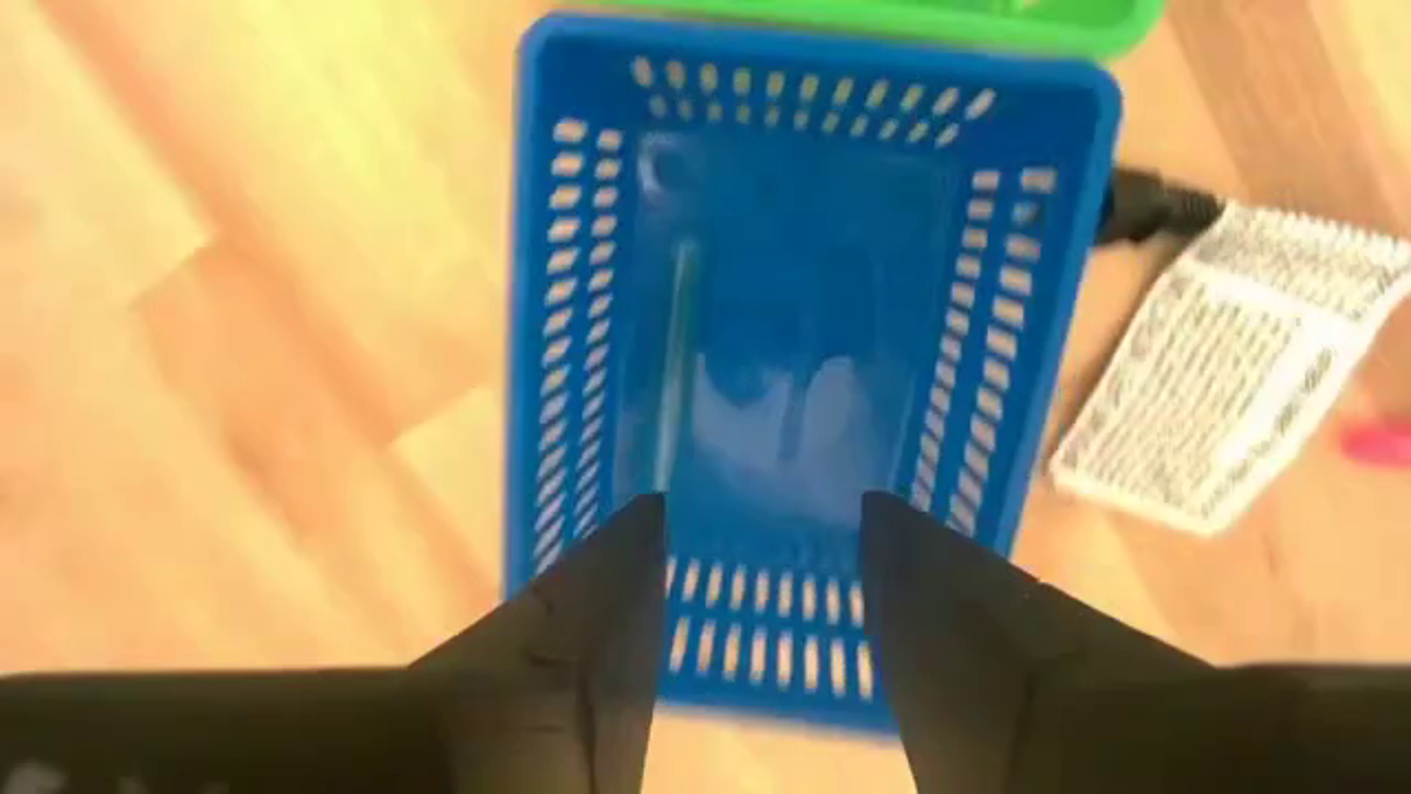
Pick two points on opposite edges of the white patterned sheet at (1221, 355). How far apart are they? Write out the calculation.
Actual size ~ 6.0 cm
Edge pixels: (1143, 300), (1319, 423)
Apparent size = sqrt((1319 - 1143)**2 + (423 - 300)**2) = 215 px
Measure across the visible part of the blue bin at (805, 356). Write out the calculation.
Actual size ~ 11.3 cm
Edge pixels: (511, 350), (1048, 406)
Apparent size = sqrt((1048 - 511)**2 + (406 - 350)**2) = 540 px
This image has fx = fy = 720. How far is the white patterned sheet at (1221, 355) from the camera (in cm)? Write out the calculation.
Depth = focal length * actual size / apparent size = 720 * 6.0 / 215 = 20.1 cm
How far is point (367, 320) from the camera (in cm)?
21.6
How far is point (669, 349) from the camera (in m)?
0.207
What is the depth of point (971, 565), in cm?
7.9
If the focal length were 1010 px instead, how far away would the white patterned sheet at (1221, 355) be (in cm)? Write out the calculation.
Depth = focal length * actual size / apparent size = 1010 * 6.0 / 215 = 28.2 cm
